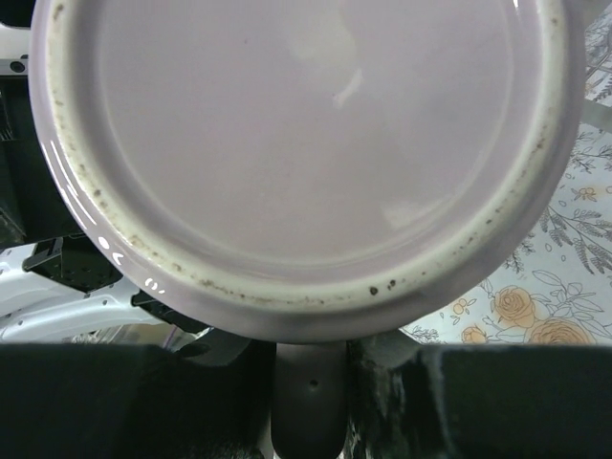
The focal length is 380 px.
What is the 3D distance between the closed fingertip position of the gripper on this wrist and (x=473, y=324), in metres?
0.204

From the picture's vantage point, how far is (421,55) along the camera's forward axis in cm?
6.8

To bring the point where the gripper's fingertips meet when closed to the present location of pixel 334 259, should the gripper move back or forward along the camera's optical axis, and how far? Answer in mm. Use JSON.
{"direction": "back", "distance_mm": 83}

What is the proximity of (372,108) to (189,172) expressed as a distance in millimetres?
35

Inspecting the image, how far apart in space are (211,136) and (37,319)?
0.447 m

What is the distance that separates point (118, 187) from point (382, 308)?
5.1 centimetres

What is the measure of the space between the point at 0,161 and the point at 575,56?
0.210 meters

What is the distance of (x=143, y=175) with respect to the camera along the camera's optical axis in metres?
0.067

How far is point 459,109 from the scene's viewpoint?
0.067m

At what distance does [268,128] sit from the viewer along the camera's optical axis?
6.9 cm

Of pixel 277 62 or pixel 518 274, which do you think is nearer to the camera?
pixel 277 62

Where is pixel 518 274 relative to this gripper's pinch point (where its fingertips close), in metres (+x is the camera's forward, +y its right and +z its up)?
(0.138, 0.163, -0.013)

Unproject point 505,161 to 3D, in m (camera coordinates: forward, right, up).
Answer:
(0.065, 0.034, 0.013)

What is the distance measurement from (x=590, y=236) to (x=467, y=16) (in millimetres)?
266

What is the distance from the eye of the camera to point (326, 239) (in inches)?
2.64

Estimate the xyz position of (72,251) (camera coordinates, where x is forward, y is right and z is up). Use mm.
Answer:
(285, -182, -14)

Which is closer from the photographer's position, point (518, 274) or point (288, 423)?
point (288, 423)

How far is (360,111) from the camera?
2.70 inches

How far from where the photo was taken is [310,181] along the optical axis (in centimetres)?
6.8

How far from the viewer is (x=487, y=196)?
0.065 meters

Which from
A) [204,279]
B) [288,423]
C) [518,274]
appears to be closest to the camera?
[204,279]

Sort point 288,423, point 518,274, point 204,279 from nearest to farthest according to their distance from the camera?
1. point 204,279
2. point 288,423
3. point 518,274

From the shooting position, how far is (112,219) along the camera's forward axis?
0.208 feet

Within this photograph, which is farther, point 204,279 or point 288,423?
point 288,423

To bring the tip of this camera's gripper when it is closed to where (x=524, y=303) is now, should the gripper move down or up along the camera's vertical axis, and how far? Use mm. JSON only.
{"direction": "down", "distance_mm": 34}

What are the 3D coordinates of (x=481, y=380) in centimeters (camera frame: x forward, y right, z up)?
(3.2, 1.5, -1.3)
